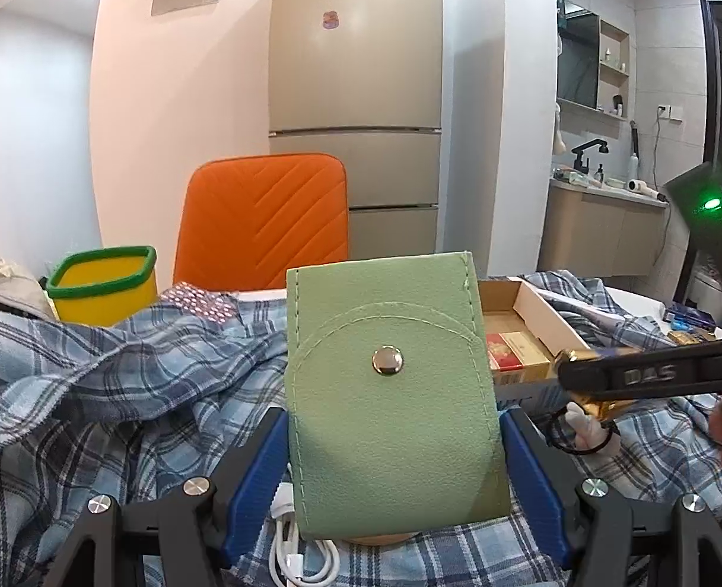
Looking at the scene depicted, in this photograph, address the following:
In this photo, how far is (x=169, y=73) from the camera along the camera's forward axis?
1.224 metres

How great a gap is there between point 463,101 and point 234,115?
983 millimetres

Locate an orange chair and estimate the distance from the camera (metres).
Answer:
[265, 220], 0.665 metres

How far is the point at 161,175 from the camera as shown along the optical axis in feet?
4.628

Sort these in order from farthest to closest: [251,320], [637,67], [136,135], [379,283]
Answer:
[637,67], [136,135], [251,320], [379,283]

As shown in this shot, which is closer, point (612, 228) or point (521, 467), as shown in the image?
point (521, 467)

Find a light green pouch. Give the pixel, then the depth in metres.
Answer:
(389, 393), 0.111 metres

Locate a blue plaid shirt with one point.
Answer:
(69, 393)

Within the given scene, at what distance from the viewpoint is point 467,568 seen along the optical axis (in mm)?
151

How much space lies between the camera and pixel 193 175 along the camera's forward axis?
679mm

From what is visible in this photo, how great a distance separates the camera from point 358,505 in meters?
0.099

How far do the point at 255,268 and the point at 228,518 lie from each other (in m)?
0.651

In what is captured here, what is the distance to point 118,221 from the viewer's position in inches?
56.87

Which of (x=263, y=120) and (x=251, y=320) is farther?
(x=263, y=120)

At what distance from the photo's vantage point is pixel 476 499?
0.096 meters

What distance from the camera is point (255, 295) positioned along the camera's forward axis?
1.620 feet

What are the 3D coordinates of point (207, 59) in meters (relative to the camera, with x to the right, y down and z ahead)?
(-0.681, -1.012, 1.237)

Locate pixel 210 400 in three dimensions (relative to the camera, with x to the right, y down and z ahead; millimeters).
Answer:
(-119, 81, 260)

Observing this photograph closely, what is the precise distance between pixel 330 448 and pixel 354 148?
3.413 feet

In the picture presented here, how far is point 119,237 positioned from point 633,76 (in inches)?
116.29

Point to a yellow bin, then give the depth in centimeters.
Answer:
(100, 292), 31.5 centimeters
